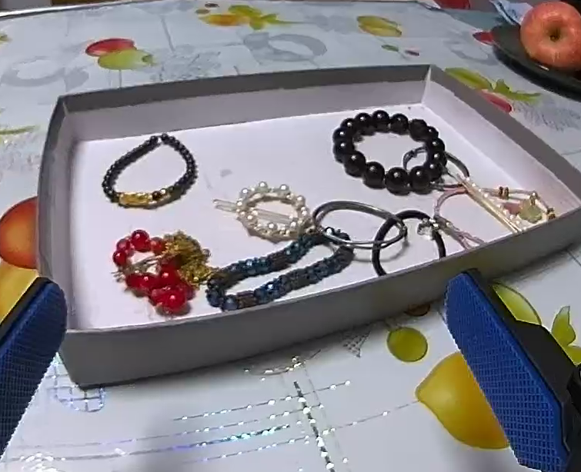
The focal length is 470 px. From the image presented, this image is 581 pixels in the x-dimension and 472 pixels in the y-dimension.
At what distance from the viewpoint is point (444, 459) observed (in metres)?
0.162

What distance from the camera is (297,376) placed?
188 millimetres

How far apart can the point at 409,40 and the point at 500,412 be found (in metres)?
0.533

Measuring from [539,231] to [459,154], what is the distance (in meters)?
0.124

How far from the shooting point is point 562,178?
0.270 metres

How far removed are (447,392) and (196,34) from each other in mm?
440

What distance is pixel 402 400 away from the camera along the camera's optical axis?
0.183 metres

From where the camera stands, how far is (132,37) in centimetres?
45.5

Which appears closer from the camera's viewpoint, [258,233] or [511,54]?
[258,233]

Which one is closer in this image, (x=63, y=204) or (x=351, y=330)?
(x=351, y=330)

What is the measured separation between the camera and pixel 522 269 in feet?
0.809

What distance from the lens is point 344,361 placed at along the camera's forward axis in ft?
0.641

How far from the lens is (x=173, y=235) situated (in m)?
0.233

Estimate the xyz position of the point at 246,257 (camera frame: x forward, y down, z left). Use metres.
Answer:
(0.233, 0.011, 0.021)

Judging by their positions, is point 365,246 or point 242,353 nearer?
point 242,353

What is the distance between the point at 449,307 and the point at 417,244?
13.8 cm

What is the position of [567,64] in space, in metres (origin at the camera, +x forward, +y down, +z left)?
(0.433, -0.172, -0.310)
